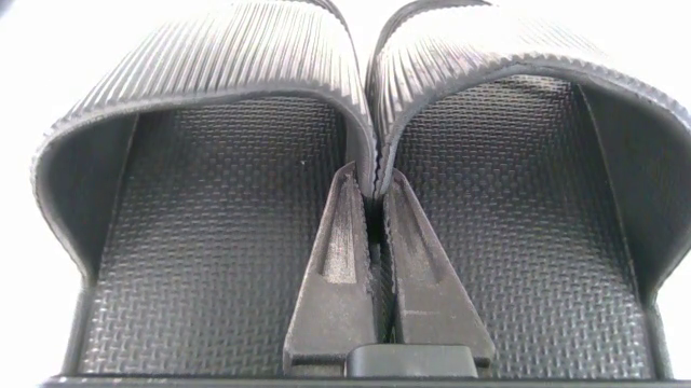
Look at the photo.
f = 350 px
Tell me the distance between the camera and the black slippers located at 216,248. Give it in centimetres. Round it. 16 centimeters
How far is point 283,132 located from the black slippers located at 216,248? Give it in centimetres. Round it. 7 centimeters
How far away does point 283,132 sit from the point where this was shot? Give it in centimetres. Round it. 19 centimeters
